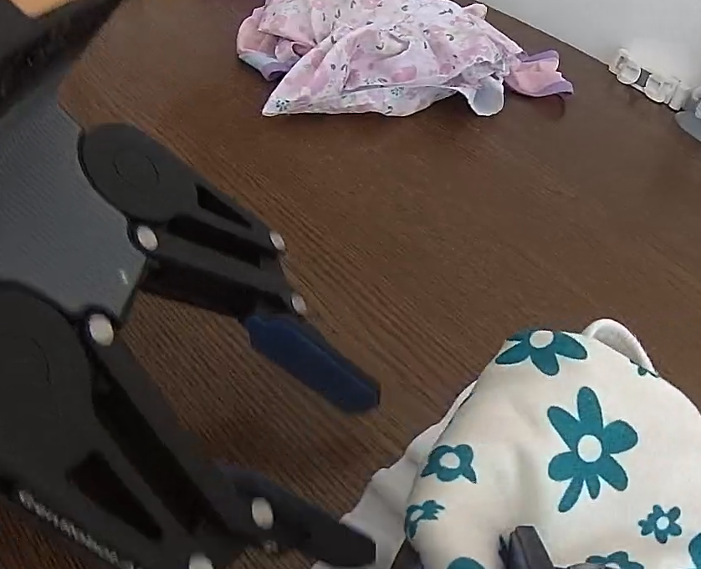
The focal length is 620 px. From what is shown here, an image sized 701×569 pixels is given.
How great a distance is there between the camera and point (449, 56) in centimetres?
47.3

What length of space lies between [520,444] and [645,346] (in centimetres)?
19.9

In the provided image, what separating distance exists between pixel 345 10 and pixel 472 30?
106 millimetres

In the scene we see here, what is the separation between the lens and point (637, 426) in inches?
5.62

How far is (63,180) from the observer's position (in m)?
0.165

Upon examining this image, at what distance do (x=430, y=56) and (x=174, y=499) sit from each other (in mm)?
409

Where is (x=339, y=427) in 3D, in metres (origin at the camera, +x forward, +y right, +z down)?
(0.243, -0.005, 0.056)

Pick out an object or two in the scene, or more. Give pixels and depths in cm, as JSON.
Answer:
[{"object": "pink floral garment", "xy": [381, 38], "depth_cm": 45.1}]

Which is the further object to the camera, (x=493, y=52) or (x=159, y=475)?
(x=493, y=52)

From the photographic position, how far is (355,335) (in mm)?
282

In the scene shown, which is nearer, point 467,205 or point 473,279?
point 473,279

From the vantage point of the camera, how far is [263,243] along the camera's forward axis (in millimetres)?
222

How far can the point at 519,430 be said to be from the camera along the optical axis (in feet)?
0.476

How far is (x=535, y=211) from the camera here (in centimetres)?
38.8

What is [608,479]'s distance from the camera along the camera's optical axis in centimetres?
13.5

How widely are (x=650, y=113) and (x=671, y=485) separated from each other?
562mm

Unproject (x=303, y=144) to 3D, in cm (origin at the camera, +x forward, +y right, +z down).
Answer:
(40.8, -3.3, -9.3)

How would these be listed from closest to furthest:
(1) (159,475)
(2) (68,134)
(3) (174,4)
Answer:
(1) (159,475) < (2) (68,134) < (3) (174,4)
